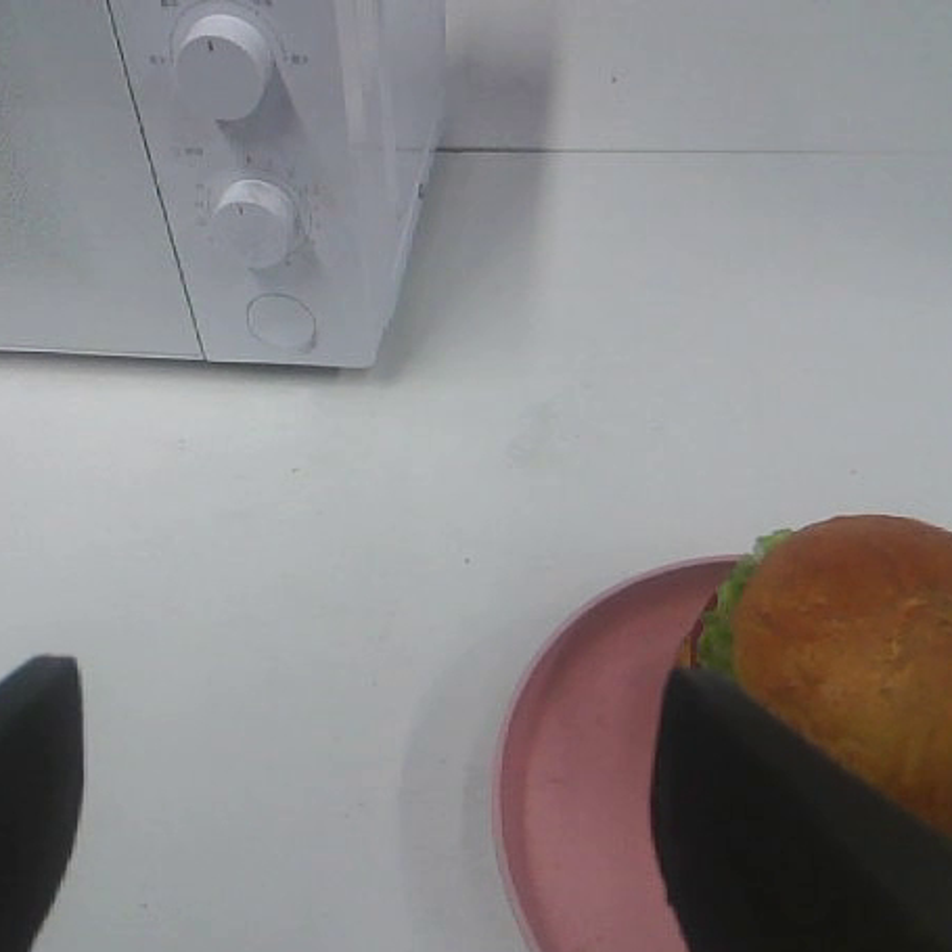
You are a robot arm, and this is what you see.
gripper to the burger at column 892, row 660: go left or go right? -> Confirmed: right.
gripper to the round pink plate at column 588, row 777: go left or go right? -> Confirmed: right.
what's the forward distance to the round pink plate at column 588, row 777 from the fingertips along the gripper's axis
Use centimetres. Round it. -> Around 22 centimetres to go.
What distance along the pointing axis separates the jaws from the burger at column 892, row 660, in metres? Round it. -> About 0.16 metres along the axis.
